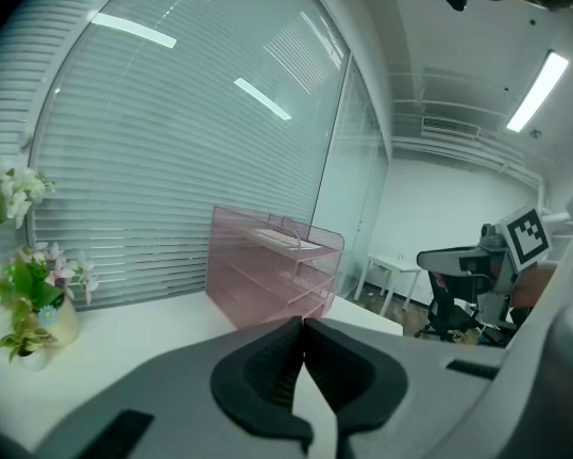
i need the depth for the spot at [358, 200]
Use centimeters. 167.2
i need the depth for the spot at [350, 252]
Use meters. 1.877
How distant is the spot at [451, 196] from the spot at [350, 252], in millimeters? 2641
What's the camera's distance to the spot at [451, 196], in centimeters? 220.9
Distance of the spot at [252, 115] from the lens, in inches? 19.7
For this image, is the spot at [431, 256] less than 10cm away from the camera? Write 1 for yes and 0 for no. 0
